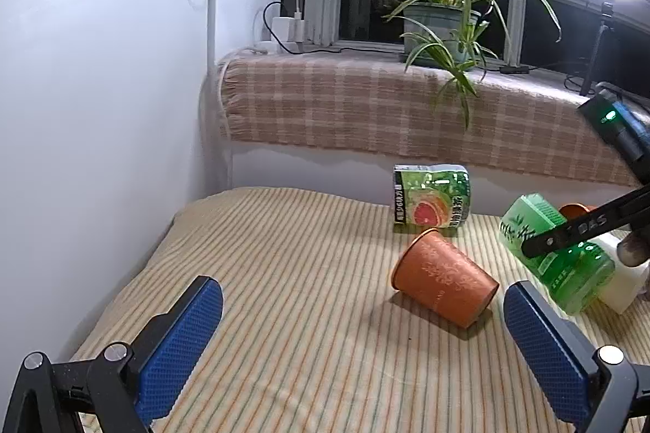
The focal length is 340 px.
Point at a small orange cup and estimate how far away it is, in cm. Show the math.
Pixel: (434, 273)
Edges: (424, 305), (465, 254)
Apparent span = sqrt((465 - 424)**2 + (305 - 254)**2) = 65 px
Real span ~ 5.8 cm
Distance = focal length * real span / apparent span = 340 * 5.8 / 65 = 30.3 cm
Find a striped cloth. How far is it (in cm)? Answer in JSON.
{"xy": [332, 411], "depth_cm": 20.3}
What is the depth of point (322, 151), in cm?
52.7
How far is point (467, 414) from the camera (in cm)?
20.1
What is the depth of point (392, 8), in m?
1.127
